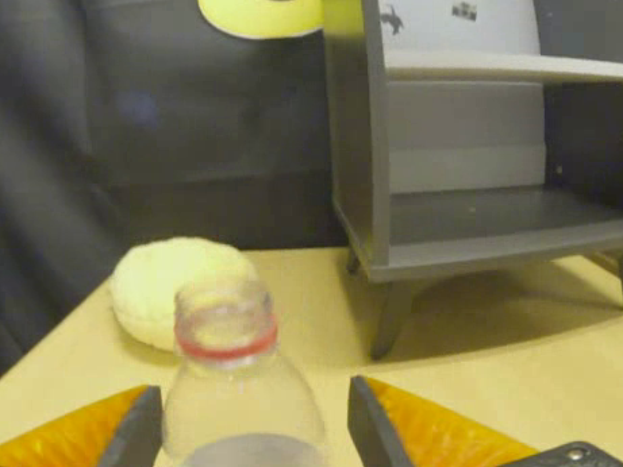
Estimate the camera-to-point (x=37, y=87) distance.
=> 0.67 meters
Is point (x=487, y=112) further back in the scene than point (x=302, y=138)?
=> No
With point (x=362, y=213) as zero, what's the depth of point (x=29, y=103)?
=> 0.24 meters
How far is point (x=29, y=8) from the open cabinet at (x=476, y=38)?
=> 0.85 meters
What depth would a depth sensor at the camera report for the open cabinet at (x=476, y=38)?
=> 0.59 meters
